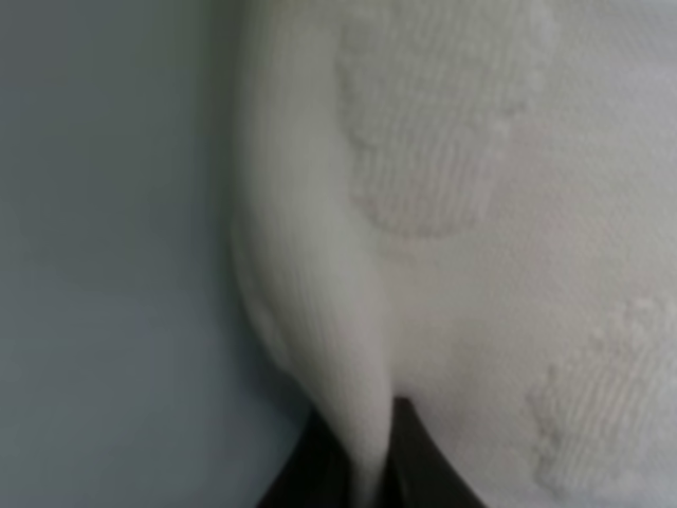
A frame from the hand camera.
**Question:** Locate the white towel and estimate the distance from the camera (centimetres).
**Answer:** (x=317, y=318), 9.7cm

**Question:** How far is the point at (x=85, y=204) away from the point at (x=239, y=217)?
**Answer:** 2.4cm

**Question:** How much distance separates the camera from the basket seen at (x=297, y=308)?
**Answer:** basket not visible

**Question:** distance from camera to the point at (x=433, y=119)?
**Answer:** 9.5cm

